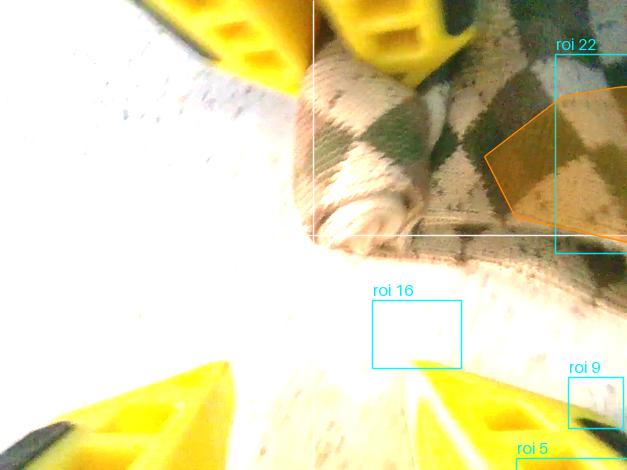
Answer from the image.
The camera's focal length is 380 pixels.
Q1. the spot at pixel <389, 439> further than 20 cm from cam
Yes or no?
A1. No

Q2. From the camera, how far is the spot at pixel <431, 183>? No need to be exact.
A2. 10 cm

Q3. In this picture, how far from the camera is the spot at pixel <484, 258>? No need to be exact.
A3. 9 cm

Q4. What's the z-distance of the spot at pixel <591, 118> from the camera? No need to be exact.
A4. 8 cm

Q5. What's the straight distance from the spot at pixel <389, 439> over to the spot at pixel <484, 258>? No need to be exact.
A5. 5 cm

